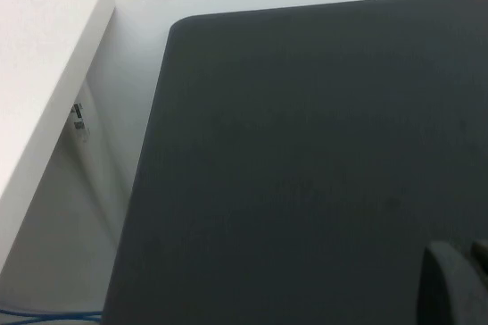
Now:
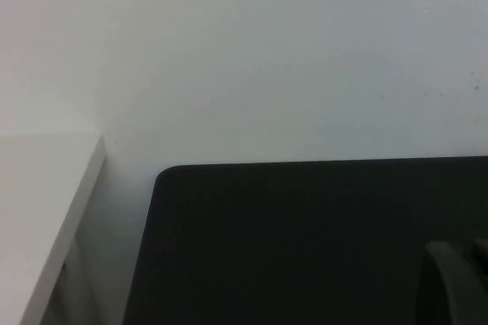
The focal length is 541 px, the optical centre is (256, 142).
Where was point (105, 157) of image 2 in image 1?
[114, 8]
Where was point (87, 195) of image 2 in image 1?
[97, 40]
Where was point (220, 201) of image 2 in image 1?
[239, 43]
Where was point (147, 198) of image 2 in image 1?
[163, 55]
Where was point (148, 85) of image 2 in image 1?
out of view
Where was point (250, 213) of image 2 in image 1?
[271, 52]
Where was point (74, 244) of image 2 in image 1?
[91, 102]
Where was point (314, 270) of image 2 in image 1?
[342, 97]
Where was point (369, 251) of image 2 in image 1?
[402, 78]
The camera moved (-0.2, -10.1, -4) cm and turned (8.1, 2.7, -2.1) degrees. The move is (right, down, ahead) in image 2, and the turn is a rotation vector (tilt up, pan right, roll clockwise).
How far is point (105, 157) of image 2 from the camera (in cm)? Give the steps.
In image 1: (114, 8)
Lens distortion: small
Corrected for the turn = (114, 8) rotated by (-8.1, -2.7, 2.1) degrees = (94, 80)
Shift in y = 80 - 157 = -77 px
Pixels from centre = 80 - 142 = -62 px
Depth = (focal length * move down - pixels from centre * move ahead) / shift = (541 * (-10.1) - (-62) * (-4)) / (-77) = (-5464.1 - 248) / (-77) = -5712.1 / (-77) = 74.2 cm
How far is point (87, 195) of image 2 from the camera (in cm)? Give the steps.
In image 1: (97, 40)
Lens distortion: small
Corrected for the turn = (97, 40) rotated by (-8.1, -2.7, 2.1) degrees = (74, 111)
Shift in y = 111 - 195 = -84 px
Pixels from centre = 111 - 142 = -31 px
Depth = (focal length * move down - pixels from centre * move ahead) / shift = (541 * (-10.1) - (-31) * (-4)) / (-84) = (-5464.1 - 124) / (-84) = -5588.1 / (-84) = 66.5 cm
